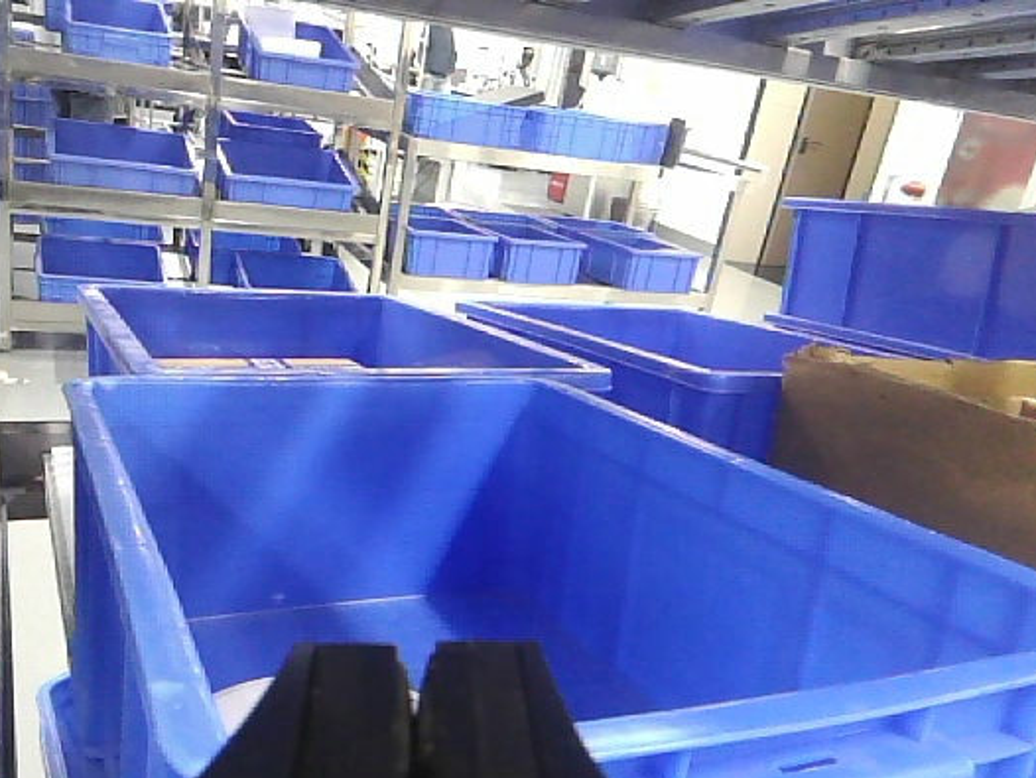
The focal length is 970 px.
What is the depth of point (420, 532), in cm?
66.6
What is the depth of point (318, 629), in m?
0.62
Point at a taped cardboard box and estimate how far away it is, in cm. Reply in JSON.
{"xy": [934, 442], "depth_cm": 63.1}
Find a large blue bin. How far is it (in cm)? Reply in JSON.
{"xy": [282, 333], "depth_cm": 106.6}
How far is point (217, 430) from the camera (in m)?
0.59
